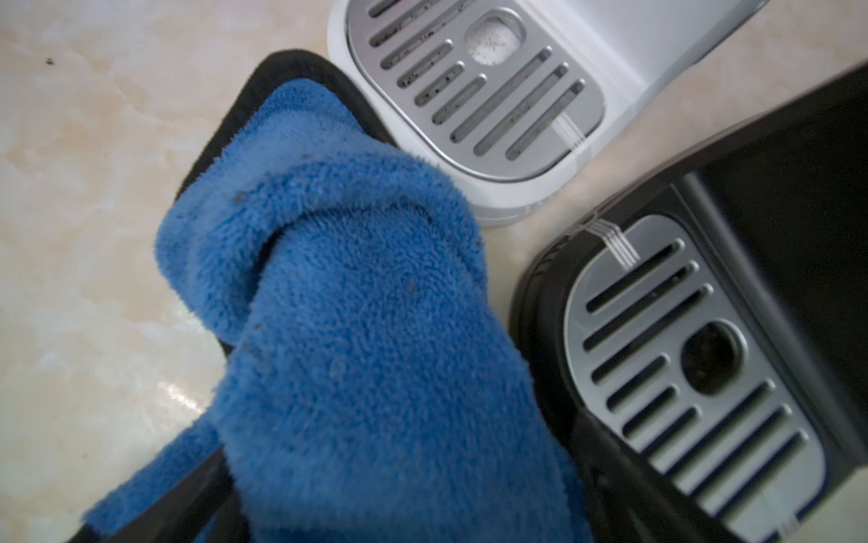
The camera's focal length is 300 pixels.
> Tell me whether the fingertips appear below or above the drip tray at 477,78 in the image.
Below
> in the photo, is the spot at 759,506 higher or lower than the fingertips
Lower
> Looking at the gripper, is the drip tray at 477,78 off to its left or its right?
Right
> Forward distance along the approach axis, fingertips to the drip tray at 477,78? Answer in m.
Around 0.077 m
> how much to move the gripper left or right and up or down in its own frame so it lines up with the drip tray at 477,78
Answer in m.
0.020 m to the right, then 0.094 m up
